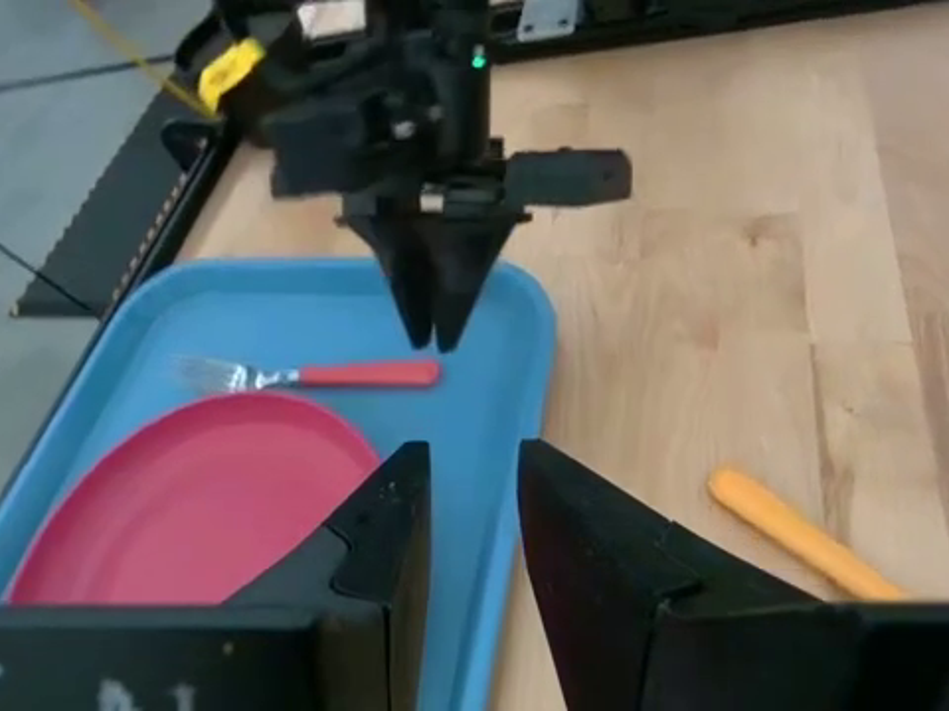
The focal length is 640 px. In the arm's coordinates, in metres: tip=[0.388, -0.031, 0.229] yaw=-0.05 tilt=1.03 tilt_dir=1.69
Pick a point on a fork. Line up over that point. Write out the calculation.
Fork: at (307, 372)
Spot straight below the gripper: (582, 707)
Offset right in the image ≈ -0.151 m
Offset up in the image ≈ 0.211 m
Image right, in the arm's axes = (cos(yaw), sin(yaw)) = (cos(-0.05), sin(-0.05)) = (0.999, -0.050)
Image up, in the arm's axes = (-sin(yaw), cos(yaw)) = (0.050, 0.999)
Move = offset right × image right + offset up × image up = -0.151 × (0.999, -0.050) + 0.211 × (0.050, 0.999) = (-0.140, 0.218) m
Target = tip + move = (0.388, -0.031) + (-0.140, 0.218) = (0.248, 0.187) m
Distance to move = √((-0.140)² + 0.218²) = 0.259 m
Lined up to begin with (within 0.02 m)? 0.259 ≥ 0.02, so no
